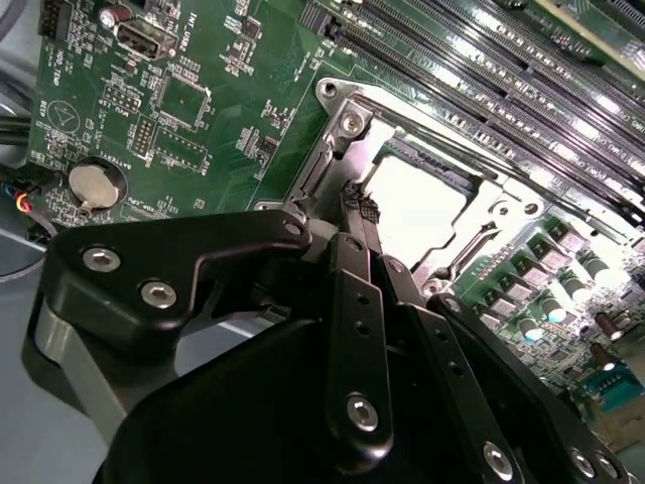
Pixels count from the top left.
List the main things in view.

black gripper, green circuit board, metal processor socket, long memory slots, round coin battery, cables

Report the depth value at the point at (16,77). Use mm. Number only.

161

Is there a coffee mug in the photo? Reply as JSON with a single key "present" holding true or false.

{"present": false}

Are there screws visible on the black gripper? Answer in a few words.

Yes, several silver ones

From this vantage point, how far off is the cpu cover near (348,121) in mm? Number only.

142

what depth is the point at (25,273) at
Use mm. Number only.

158

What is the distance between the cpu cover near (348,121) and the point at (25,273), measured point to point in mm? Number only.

140

